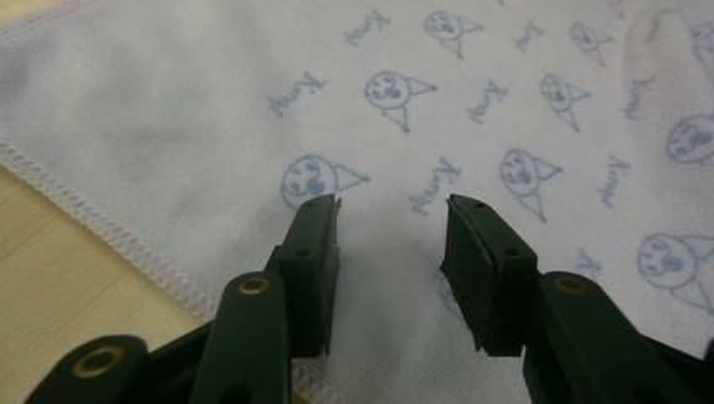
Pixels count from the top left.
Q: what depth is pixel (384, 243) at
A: I'd say 124mm.
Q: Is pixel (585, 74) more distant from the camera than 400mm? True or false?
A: False.
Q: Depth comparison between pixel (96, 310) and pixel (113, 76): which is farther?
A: The farther one is pixel (113, 76).
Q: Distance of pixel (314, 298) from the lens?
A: The depth is 74mm.
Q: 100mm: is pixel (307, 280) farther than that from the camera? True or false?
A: False.
